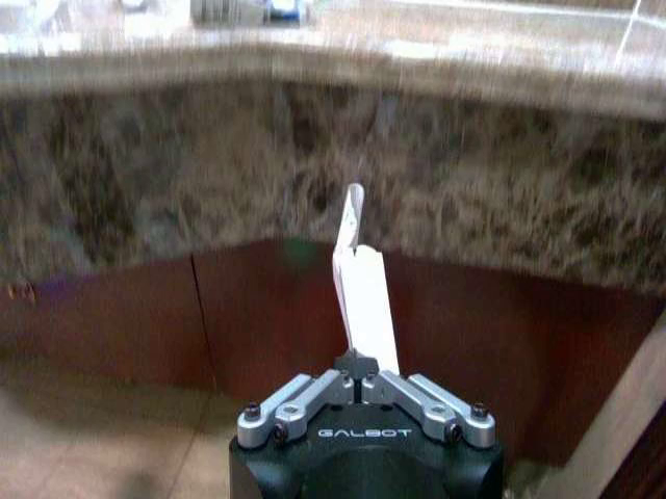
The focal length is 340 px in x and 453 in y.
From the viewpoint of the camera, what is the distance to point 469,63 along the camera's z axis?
278 millimetres

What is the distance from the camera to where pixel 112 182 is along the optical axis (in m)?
0.381

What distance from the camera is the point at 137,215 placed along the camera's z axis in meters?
0.416

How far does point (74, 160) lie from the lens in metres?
0.354

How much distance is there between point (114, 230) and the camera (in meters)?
0.414

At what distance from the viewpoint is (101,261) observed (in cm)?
43.1
